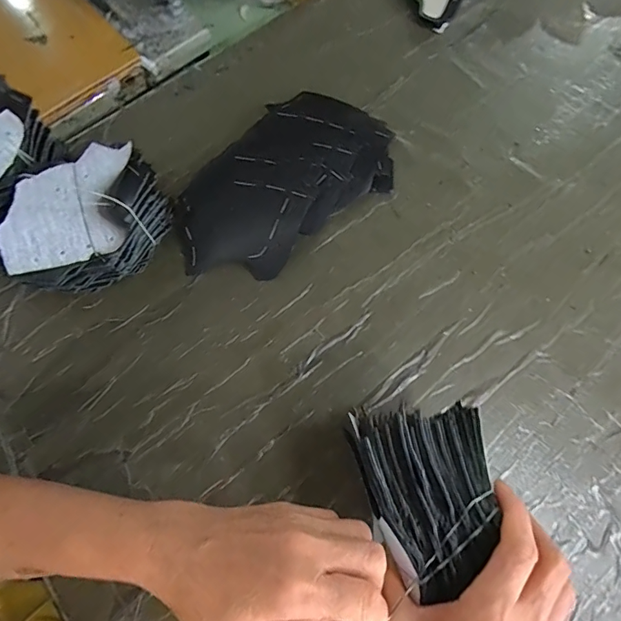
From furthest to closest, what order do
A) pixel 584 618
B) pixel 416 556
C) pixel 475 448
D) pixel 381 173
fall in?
pixel 381 173
pixel 584 618
pixel 475 448
pixel 416 556

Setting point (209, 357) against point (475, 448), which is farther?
point (209, 357)

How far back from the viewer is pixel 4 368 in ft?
1.353

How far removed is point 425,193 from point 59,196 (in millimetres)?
365

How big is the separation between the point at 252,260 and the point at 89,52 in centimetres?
41.7

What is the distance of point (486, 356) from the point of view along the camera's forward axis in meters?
0.416

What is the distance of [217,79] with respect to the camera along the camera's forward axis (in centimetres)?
53.2

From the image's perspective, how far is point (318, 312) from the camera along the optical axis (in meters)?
0.432

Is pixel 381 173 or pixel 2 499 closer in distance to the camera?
pixel 2 499

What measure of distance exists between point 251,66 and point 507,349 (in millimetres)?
449

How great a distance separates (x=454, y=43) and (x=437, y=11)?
1.87 inches

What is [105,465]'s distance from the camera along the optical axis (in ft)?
1.249

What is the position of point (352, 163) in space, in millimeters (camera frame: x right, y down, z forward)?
(44, -154, 448)

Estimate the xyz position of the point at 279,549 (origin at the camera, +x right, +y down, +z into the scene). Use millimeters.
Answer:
(-16, 127, 227)

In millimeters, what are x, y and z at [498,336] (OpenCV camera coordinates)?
(185, 26, 422)

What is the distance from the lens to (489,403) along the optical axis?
40.0 centimetres

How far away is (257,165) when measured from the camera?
1.424 ft

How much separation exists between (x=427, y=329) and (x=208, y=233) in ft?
0.797

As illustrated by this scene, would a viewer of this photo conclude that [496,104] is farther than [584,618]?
Yes

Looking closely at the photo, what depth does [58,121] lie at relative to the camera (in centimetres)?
54.1

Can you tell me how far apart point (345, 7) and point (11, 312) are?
0.545 m

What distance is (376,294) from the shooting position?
1.440 feet

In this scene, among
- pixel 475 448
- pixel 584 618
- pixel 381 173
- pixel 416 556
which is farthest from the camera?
pixel 381 173
